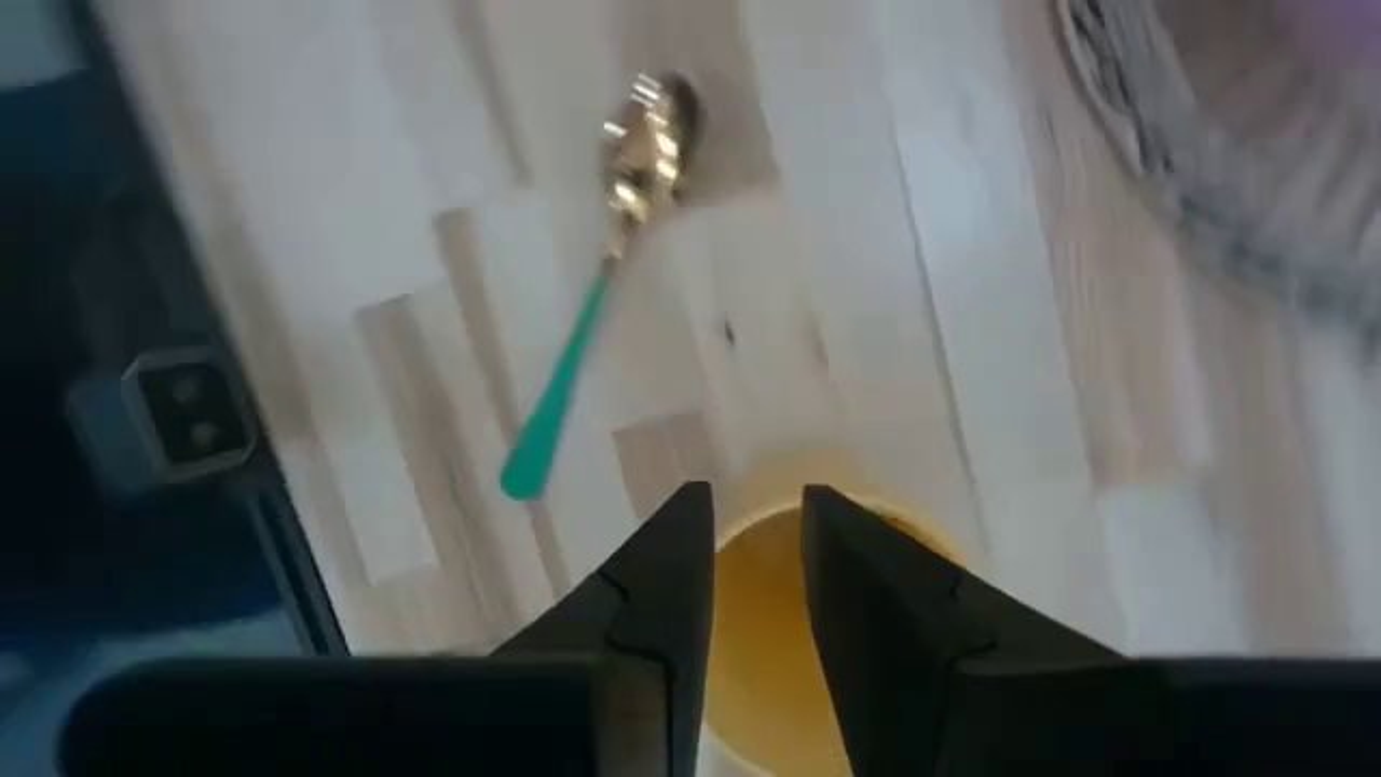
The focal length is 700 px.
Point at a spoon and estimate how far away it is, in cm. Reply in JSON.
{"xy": [654, 126], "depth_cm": 26.1}
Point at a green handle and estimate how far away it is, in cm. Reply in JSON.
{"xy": [525, 473], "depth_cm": 28.4}
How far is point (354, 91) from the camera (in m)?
0.269
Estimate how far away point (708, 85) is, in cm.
25.8
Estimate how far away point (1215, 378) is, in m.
0.257
